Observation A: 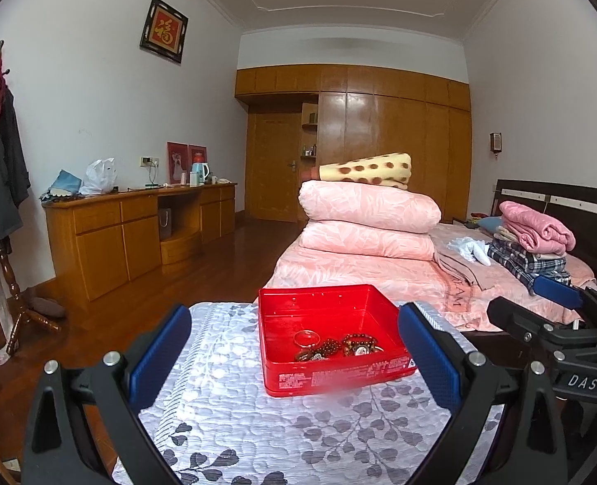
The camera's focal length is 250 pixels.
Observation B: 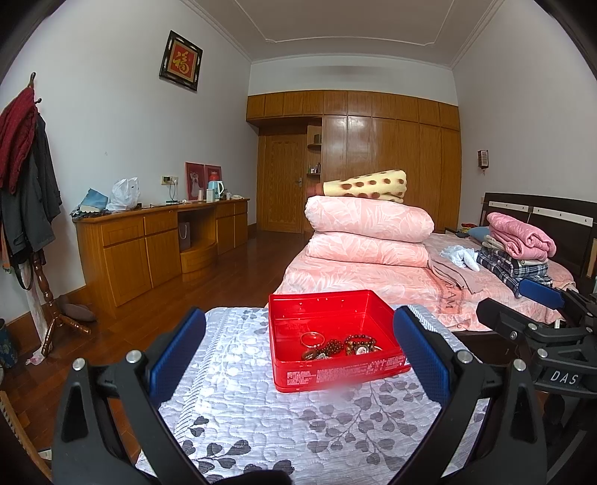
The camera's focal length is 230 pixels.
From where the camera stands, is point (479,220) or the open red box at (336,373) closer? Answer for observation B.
the open red box at (336,373)

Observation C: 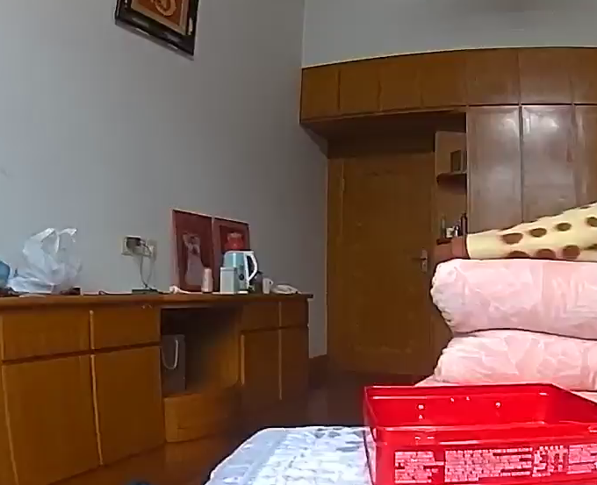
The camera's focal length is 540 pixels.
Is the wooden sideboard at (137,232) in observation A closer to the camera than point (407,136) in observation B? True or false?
true

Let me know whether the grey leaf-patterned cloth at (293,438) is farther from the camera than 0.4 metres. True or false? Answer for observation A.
false

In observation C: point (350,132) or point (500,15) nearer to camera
point (500,15)

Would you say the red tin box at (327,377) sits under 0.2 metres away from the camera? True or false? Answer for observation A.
false

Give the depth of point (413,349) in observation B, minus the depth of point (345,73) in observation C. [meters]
-4.199 metres

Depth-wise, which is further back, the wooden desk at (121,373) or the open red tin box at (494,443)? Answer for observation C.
the wooden desk

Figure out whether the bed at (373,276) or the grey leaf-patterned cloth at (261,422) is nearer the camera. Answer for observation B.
the grey leaf-patterned cloth

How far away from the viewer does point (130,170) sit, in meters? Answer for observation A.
1.818 metres

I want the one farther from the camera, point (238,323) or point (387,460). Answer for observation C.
point (238,323)

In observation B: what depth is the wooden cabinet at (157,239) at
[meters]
1.507 metres

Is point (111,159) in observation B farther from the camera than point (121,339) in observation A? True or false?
true

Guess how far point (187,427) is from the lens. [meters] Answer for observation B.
0.206 metres

